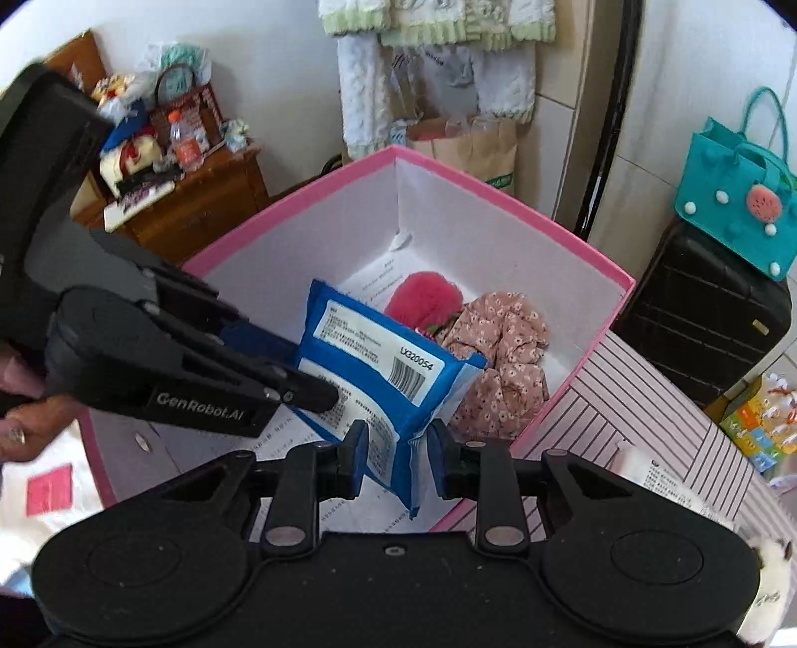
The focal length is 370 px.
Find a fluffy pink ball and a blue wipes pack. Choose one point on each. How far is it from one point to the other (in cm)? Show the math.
Fluffy pink ball: at (424, 299), depth ≈ 25.1 cm
Blue wipes pack: at (379, 359), depth ≈ 17.9 cm
Offset across the image ≈ 4.7 cm
Depth offset = 25.1 − 17.9 = 7.2 cm
Straight-line distance = √(offset across the image² + depth offset²) = √(4.7² + 7.2²) = 8.6 cm
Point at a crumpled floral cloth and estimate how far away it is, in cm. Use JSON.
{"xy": [498, 359], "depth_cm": 23.8}
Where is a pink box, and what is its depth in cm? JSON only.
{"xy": [498, 195], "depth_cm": 21.9}
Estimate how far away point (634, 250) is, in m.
0.86
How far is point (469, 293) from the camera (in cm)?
30.4
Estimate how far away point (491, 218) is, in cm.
23.6
